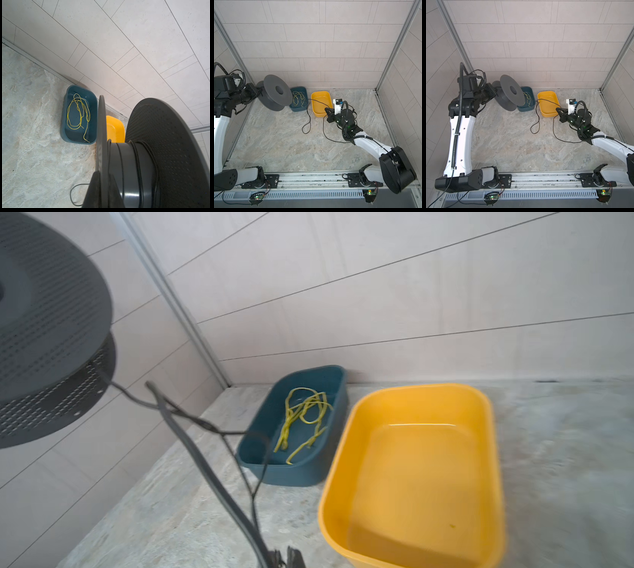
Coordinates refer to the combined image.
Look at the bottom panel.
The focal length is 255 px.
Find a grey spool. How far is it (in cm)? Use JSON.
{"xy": [12, 332], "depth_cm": 19.1}
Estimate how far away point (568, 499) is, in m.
0.258
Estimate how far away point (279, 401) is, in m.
0.552
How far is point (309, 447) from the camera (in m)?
0.458
